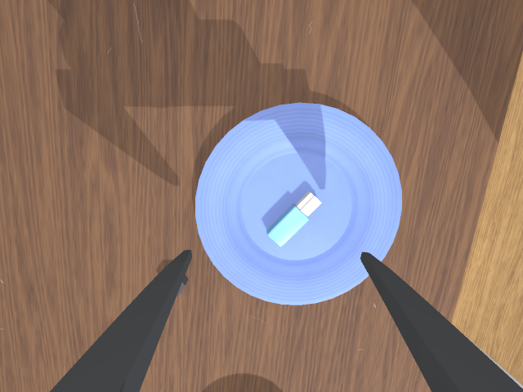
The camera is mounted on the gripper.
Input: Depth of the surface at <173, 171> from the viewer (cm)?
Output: 18.1 centimeters
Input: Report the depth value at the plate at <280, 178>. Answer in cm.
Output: 18.0 centimeters
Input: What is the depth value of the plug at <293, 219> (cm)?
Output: 17.3 centimeters
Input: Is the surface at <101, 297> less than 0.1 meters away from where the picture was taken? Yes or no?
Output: no
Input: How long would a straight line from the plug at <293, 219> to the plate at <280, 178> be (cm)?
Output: 3.3 centimeters
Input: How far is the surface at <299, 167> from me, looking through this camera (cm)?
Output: 17.9 centimeters
